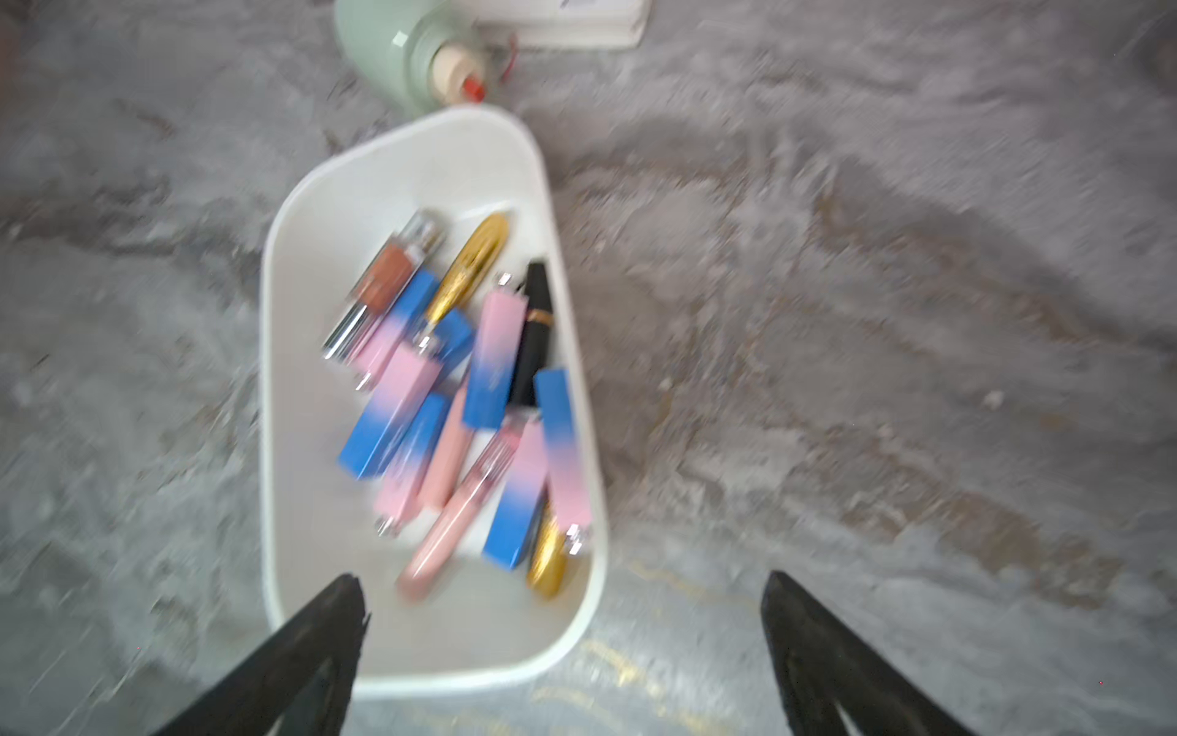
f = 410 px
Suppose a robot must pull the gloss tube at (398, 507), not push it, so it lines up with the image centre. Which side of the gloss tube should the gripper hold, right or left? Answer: right
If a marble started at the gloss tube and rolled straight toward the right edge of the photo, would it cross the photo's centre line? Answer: yes
